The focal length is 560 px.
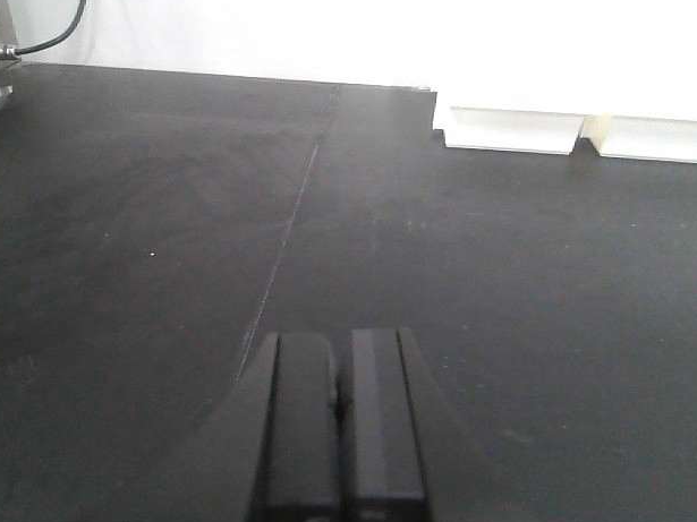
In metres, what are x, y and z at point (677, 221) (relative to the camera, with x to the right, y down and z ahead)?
(0.276, -0.034, 0.478)

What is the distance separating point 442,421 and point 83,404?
263 mm

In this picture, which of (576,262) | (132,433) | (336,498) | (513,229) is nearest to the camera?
(336,498)

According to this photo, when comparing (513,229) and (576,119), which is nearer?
(513,229)

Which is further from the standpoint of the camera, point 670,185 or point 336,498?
point 670,185

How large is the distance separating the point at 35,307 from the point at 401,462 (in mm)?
344

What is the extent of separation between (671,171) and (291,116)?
40.4 centimetres

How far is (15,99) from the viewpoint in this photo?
0.658m

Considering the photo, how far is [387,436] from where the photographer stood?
8.2 cm

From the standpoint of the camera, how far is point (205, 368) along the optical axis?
317 millimetres

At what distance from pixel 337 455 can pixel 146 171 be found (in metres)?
0.486

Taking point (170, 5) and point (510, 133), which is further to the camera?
point (170, 5)

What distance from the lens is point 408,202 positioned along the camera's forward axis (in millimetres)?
487

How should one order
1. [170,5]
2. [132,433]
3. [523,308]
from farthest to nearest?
[170,5] > [523,308] > [132,433]

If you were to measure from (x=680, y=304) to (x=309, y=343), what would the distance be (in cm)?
36.4

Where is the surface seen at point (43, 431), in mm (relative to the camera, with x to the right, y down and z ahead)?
(-150, 84, 278)

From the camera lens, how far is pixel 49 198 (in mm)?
465

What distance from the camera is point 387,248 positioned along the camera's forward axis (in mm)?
425

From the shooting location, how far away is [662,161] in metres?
0.575

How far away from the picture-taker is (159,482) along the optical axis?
69 mm

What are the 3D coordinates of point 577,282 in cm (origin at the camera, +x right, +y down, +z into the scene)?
(16.1, 1.5, 40.0)

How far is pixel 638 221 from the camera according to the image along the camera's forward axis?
1.558ft

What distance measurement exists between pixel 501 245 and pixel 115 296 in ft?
0.927
